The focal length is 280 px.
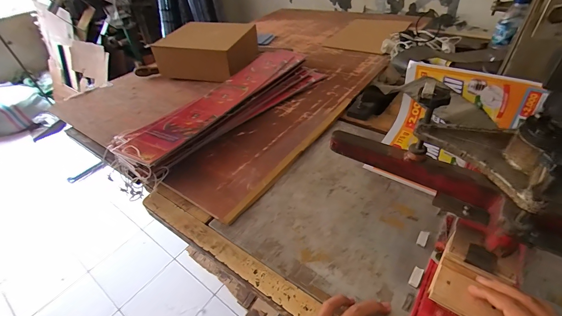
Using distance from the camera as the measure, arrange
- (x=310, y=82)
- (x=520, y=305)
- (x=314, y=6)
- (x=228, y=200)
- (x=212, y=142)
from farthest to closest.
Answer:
(x=314, y=6) → (x=310, y=82) → (x=212, y=142) → (x=228, y=200) → (x=520, y=305)

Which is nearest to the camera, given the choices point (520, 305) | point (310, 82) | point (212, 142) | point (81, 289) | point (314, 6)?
point (520, 305)

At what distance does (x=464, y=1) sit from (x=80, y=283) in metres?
2.377

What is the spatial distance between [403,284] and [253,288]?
0.693 ft

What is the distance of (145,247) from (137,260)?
7.3 cm

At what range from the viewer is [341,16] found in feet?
4.670

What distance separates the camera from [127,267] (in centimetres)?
149.9

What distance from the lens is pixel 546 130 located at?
27.7 cm

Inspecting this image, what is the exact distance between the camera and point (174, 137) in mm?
566

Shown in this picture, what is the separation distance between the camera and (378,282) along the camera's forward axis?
1.309 ft

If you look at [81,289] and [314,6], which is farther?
[314,6]

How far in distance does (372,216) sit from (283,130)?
296mm

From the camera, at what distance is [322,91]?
802mm

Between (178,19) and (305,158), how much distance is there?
196.5cm

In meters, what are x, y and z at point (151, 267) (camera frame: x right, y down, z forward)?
(-0.681, 0.573, 1.481)

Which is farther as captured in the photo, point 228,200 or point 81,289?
point 81,289

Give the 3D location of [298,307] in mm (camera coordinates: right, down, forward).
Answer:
(24, 204, 386)

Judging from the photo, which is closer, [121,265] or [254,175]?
[254,175]

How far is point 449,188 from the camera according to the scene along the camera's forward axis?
379mm

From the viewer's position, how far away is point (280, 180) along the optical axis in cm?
56.3

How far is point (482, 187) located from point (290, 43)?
951mm

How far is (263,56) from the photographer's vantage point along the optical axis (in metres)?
0.900

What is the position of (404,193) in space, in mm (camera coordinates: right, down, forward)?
(226, 65, 518)
